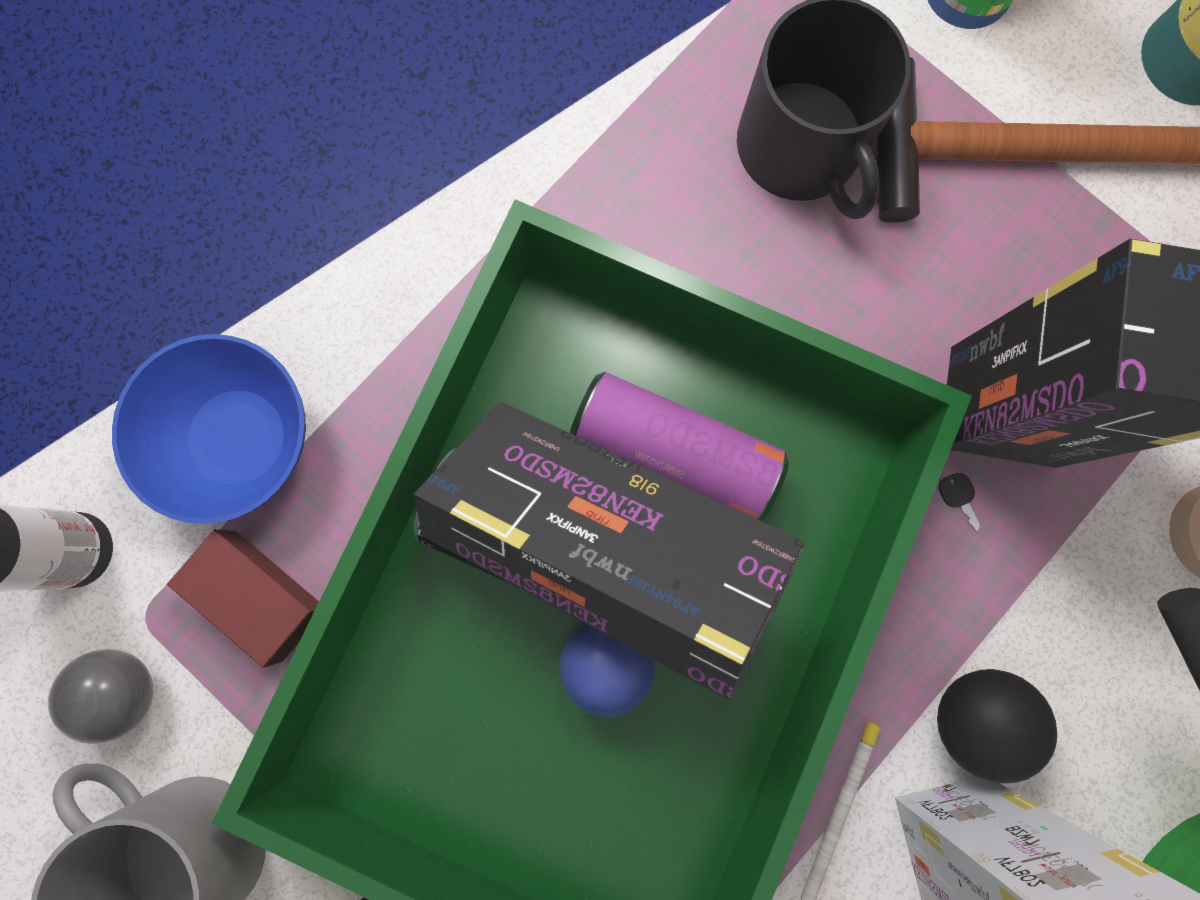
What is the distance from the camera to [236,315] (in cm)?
134.1

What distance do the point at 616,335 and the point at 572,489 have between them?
149 mm

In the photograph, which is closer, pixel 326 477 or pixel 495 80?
pixel 326 477

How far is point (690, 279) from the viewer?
51.0 centimetres

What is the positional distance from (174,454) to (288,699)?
7.59 inches

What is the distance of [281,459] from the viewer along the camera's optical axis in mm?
561

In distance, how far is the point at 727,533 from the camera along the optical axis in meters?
0.458

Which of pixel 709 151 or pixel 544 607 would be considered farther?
pixel 709 151

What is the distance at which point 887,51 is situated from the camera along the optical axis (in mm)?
527

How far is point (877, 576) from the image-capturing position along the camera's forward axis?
0.492 metres

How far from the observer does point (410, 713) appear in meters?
0.546

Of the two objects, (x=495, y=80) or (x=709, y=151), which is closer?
(x=709, y=151)

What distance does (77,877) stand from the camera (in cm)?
48.4

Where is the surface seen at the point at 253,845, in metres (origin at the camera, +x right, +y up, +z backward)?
(-0.215, -0.245, -0.521)

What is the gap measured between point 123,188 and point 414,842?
125.8 centimetres

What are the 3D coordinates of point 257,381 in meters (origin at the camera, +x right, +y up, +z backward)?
(-0.230, 0.046, -0.565)

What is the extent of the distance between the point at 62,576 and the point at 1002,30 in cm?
74.1

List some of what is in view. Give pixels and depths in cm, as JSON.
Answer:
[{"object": "key", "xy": [959, 495], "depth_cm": 56.5}, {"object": "bowl", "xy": [208, 429], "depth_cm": 56.9}]
